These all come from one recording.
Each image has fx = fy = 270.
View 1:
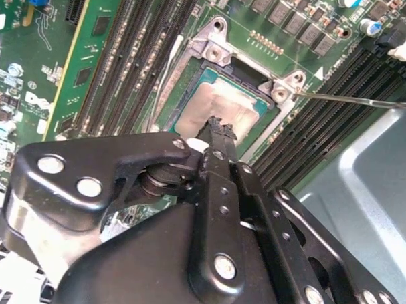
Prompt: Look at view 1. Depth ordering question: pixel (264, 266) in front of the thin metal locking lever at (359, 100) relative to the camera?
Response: Yes.

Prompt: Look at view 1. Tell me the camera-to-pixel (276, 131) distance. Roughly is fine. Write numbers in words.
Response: Eighteen centimetres.

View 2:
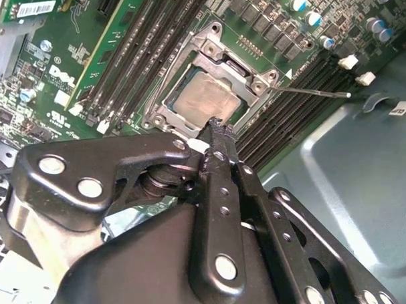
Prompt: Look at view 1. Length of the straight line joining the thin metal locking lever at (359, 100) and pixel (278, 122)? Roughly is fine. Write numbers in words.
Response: Six centimetres.

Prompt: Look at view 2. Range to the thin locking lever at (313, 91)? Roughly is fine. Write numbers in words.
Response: Twenty-one centimetres.

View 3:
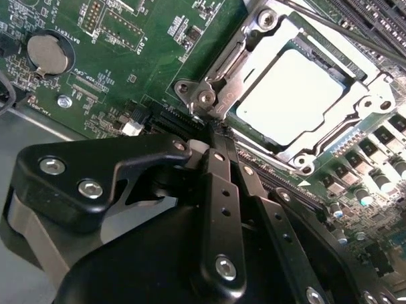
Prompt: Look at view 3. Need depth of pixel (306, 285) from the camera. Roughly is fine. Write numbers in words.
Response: Seven centimetres.

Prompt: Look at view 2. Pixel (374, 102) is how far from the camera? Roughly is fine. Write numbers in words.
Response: Nineteen centimetres.

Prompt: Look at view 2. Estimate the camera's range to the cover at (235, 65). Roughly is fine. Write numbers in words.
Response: Twenty centimetres.

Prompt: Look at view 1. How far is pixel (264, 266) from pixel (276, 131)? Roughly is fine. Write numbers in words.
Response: Twelve centimetres.

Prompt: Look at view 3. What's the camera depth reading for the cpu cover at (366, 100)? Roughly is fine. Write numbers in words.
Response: Fourteen centimetres.

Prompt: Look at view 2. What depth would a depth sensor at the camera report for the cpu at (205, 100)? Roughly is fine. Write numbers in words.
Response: Twenty-one centimetres.

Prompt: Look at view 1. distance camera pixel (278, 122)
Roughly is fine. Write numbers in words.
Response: Seventeen centimetres.

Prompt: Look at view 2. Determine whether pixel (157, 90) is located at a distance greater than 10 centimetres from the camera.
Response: Yes.

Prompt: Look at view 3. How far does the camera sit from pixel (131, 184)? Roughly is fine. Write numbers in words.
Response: Nine centimetres.

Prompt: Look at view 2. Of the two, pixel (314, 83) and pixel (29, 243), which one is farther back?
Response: Pixel (314, 83).

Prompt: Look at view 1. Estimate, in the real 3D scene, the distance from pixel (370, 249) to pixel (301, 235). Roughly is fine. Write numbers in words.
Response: Seven centimetres.

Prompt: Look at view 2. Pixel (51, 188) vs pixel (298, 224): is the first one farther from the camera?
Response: No.

